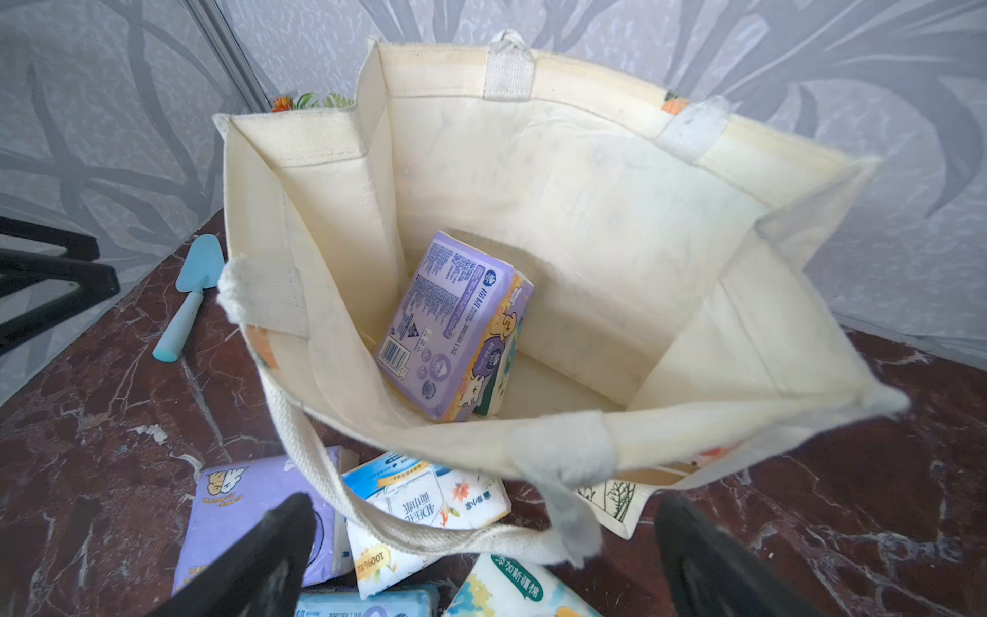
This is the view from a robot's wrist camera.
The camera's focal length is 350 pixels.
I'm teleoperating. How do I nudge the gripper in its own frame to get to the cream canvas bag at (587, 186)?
right: 8.7 cm; up: 4.4 cm; forward: 24.6 cm
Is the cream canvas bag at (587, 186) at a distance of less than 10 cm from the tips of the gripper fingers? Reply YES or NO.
NO
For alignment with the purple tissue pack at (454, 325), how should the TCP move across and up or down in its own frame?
left: 2.6 cm; down: 5.6 cm
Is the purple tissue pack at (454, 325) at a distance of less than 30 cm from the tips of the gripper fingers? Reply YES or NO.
YES
